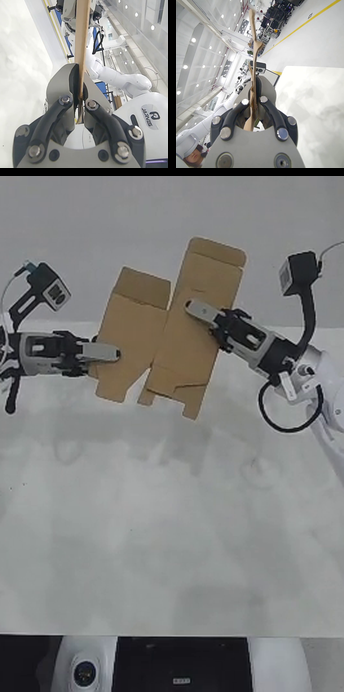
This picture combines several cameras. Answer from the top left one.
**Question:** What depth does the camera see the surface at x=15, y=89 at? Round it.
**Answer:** It's 40 centimeters away.

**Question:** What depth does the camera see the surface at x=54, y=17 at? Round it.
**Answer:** It's 283 centimeters away.

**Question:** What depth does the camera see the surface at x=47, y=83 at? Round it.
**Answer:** It's 67 centimeters away.

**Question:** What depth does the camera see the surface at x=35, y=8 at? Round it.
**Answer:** It's 199 centimeters away.

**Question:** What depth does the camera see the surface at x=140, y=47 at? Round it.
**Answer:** It's 559 centimeters away.

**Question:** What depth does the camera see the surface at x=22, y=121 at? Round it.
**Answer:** It's 41 centimeters away.

